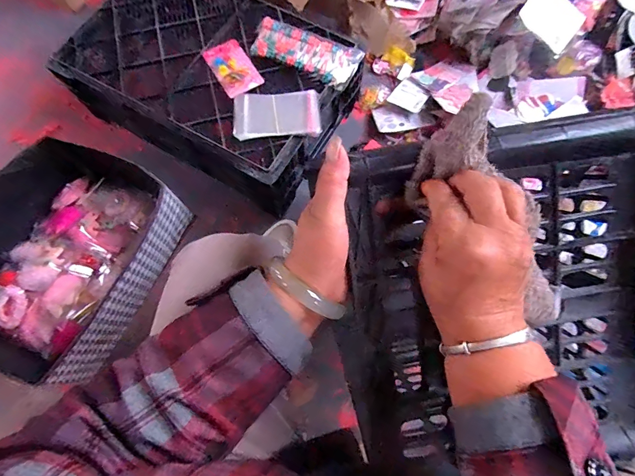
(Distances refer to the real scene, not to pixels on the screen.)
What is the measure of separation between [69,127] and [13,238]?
42.1 centimetres

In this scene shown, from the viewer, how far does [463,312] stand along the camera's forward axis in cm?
25.1

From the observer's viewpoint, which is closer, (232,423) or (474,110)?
(474,110)

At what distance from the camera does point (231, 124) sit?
747 mm

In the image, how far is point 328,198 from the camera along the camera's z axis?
0.879 ft

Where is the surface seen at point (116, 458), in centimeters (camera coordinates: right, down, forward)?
(-13.6, 14.9, 25.3)

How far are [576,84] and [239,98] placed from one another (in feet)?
2.604

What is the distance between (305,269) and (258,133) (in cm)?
51.9

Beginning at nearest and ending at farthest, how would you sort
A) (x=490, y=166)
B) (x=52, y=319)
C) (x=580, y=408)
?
(x=580, y=408) < (x=490, y=166) < (x=52, y=319)

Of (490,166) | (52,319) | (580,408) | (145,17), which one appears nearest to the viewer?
(580,408)

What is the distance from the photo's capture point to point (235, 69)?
0.781 meters

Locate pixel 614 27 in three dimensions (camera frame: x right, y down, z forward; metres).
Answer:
(0.687, -0.485, 0.864)

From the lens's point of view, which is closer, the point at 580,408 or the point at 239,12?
the point at 580,408

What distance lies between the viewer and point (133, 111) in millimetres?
905

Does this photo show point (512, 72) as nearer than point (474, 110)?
No

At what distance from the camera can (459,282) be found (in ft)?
0.801

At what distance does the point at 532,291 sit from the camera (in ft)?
1.019

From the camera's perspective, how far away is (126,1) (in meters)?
0.838

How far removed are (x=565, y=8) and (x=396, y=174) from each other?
912 millimetres

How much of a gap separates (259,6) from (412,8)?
425 millimetres

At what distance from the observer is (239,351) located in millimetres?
281

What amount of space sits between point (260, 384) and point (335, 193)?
157 mm

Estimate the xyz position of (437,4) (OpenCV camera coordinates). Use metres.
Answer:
(0.318, -0.620, 0.996)
